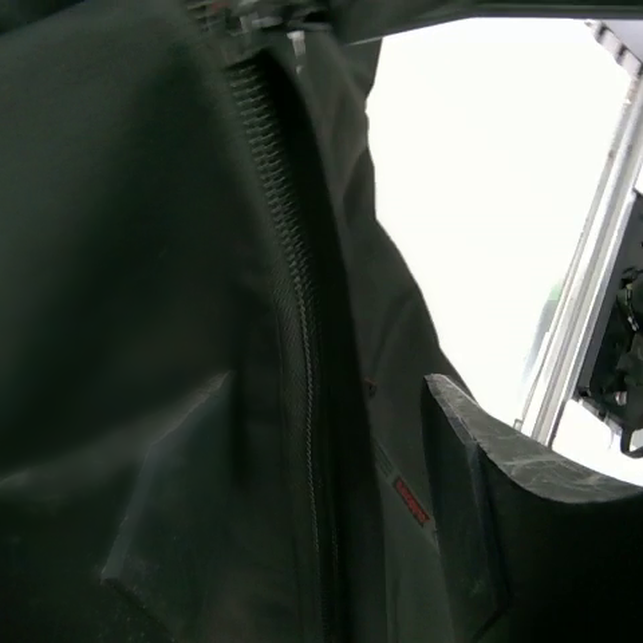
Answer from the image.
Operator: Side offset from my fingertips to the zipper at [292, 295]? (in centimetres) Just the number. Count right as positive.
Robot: -1
